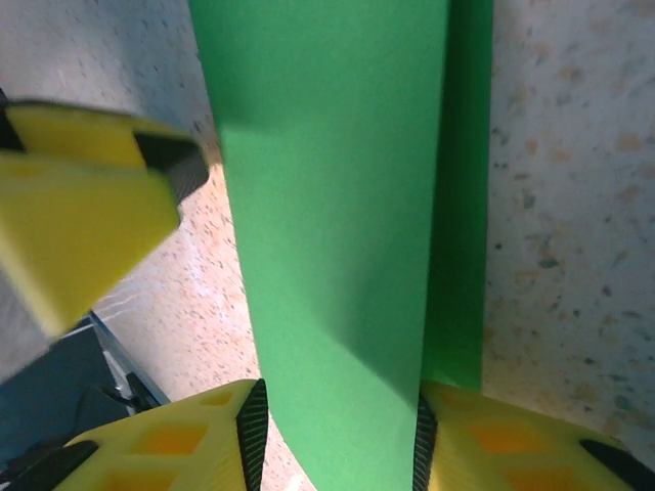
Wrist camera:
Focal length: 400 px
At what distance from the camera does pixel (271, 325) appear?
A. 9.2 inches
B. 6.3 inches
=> B.
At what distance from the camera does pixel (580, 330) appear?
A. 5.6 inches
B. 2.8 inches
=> B.
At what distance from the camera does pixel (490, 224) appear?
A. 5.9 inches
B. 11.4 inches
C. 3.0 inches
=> C.
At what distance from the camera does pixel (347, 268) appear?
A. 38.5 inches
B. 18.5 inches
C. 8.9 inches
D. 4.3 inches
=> D.
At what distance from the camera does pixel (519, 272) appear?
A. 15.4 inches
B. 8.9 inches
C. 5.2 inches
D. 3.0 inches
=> D.
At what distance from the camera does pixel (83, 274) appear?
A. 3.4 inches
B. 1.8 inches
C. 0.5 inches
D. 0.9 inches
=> A.
